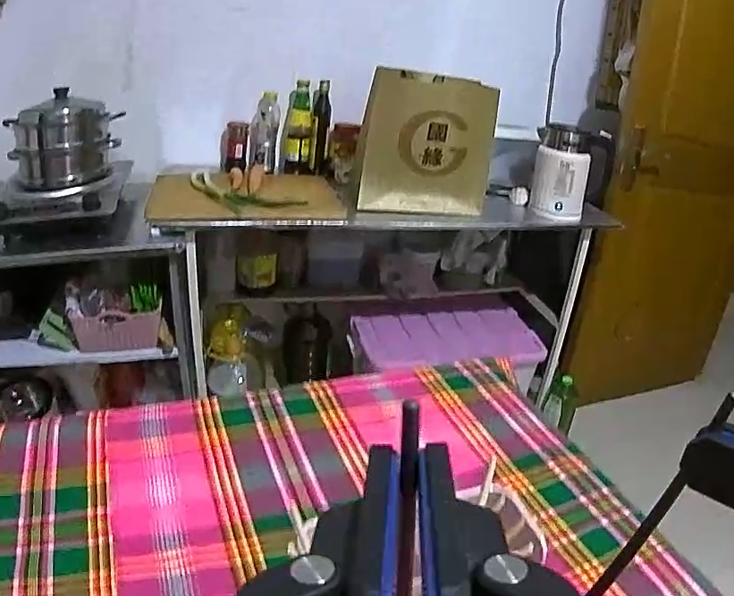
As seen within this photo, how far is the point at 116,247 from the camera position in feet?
3.408

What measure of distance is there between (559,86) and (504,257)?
24.25 inches

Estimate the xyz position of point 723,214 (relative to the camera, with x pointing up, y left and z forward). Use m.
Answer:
(0.311, -1.255, 1.638)

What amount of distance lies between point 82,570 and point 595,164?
1376mm

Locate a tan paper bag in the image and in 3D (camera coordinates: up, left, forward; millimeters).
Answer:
[426,152], at (321, -129, 1177)

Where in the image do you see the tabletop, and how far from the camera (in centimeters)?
(55,509), 44.6 centimeters

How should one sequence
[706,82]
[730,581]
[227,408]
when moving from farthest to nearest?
1. [706,82]
2. [730,581]
3. [227,408]

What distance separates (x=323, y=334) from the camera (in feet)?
5.592

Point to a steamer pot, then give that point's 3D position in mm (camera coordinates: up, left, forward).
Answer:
[64,143], at (349, 680, 1066)

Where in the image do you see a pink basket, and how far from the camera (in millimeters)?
(525, 532), 328 millimeters

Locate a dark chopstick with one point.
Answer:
(409, 563)

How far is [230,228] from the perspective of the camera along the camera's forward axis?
1111 mm

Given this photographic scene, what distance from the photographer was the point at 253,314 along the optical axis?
164.3 cm

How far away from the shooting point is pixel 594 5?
60.73 inches

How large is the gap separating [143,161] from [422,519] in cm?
154.9

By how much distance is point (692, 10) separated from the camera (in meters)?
1.225

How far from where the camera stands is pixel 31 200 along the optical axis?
102.2 cm

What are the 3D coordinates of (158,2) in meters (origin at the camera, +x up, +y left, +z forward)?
(0.796, 0.571, 1.253)

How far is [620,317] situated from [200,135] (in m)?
1.403

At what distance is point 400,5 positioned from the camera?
1.425 meters

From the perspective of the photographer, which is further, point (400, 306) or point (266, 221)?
point (400, 306)

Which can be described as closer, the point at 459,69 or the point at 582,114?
the point at 459,69
